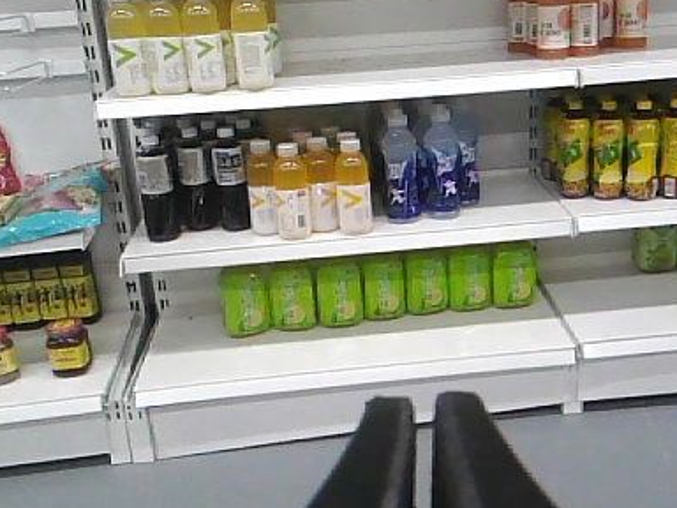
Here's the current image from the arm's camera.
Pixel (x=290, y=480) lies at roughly 67.6 in from the camera.
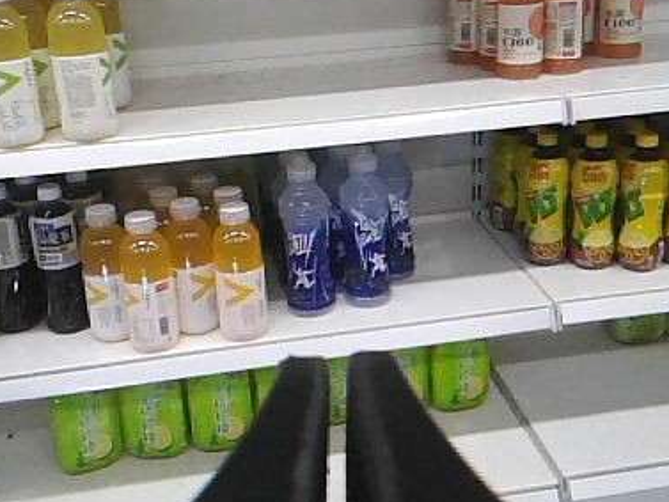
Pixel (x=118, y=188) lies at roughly 50.5 in from the camera.
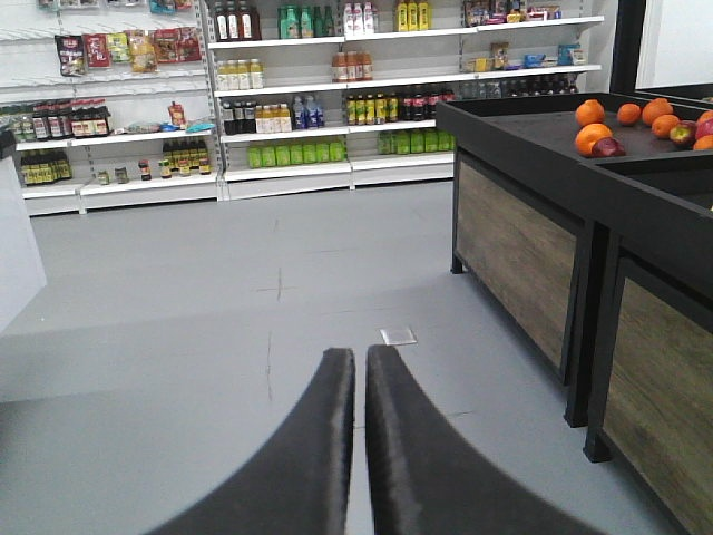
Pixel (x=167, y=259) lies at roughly 116.0 in from the camera.
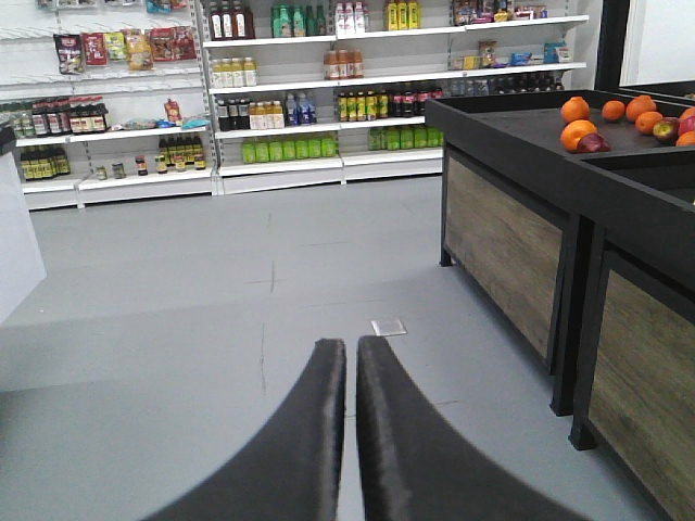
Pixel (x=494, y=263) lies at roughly 74.3 in from the camera.
